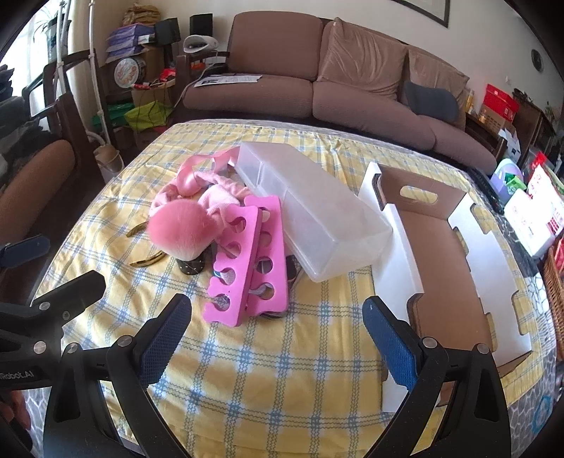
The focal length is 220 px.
For this photo, is the point at (328, 212) or the point at (463, 261) closer to the camera?
=> The closer one is the point at (328, 212).
What's the depth of the point at (155, 90) in this frame?
=> Depth: 85.2 cm.
How far off is the point at (437, 124) from whoever took this picture?
=> Maybe 85.6 cm.
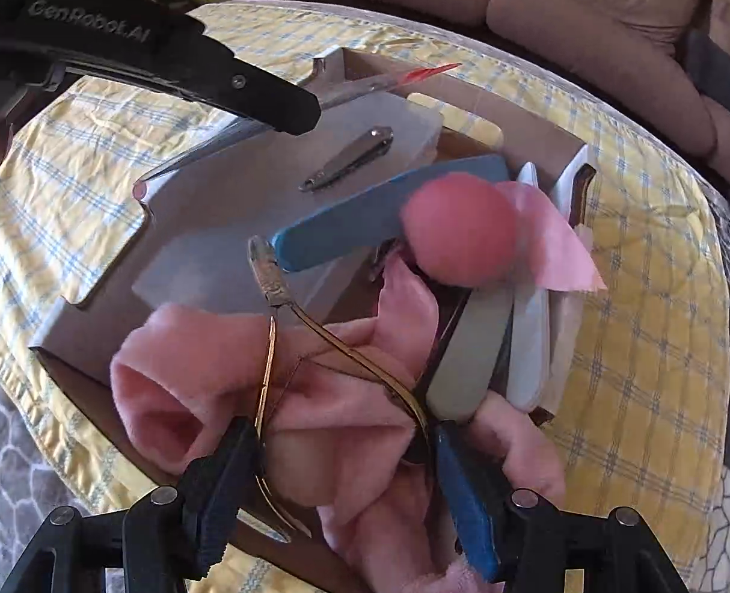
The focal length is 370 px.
For this photo, is the point at (482, 513) or the point at (163, 477) closer to the camera?
=> The closer one is the point at (482, 513).
What's the depth of the point at (181, 196) in this frame?
=> Depth: 15.0 cm.
How far off is the point at (153, 94) from whoever took this picture?
=> Maybe 27.6 cm.
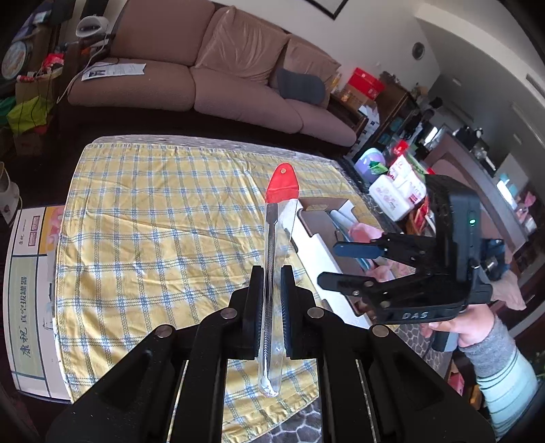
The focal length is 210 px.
For this photo, is the point at (420, 102) or the point at (311, 398) closer to the camera?
=> The closer one is the point at (311, 398).
What's the depth of the point at (171, 339) in this frame?
=> Depth: 6.2 cm.
How far off is the point at (430, 103) from whoever took this picture?
=> Maybe 227.3 cm.
